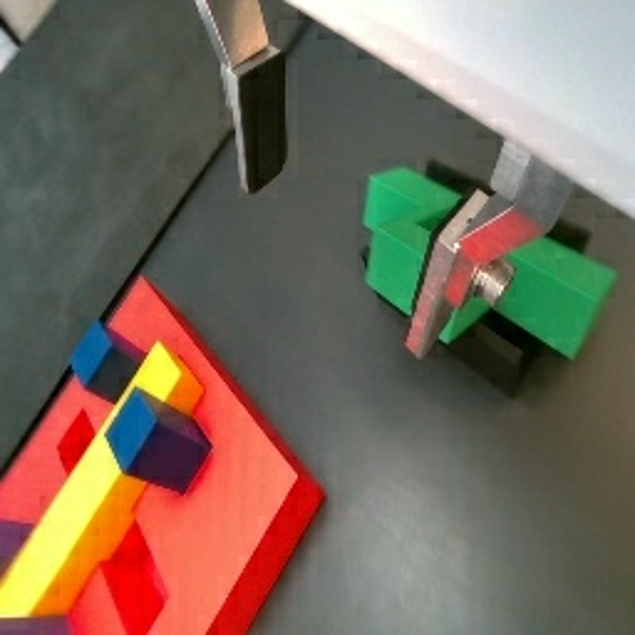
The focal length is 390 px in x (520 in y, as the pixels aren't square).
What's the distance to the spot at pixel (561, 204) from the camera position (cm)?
Approximately 9.1 centimeters

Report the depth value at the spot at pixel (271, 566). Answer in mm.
Approximately 263 millimeters

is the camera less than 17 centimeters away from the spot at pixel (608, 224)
No

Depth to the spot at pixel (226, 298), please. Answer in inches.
Approximately 15.6 inches

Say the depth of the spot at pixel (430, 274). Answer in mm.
Approximately 119 millimeters

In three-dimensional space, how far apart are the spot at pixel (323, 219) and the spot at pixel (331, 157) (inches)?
Approximately 2.4 inches

